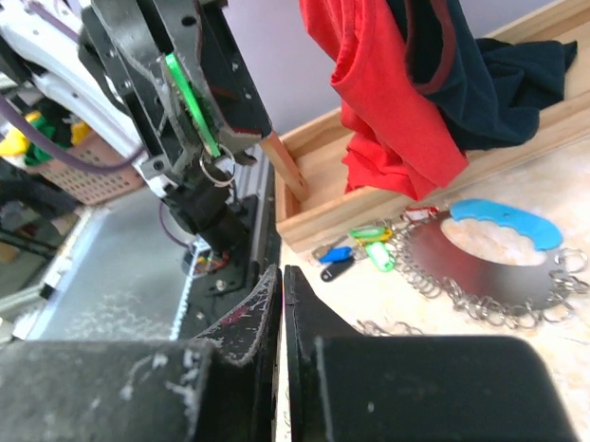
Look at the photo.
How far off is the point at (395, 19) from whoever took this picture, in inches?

12.0

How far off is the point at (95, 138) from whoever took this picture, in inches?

32.6

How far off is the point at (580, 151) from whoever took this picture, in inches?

16.2

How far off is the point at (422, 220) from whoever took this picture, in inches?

17.7

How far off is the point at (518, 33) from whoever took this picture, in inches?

21.3

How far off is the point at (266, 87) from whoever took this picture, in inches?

29.4

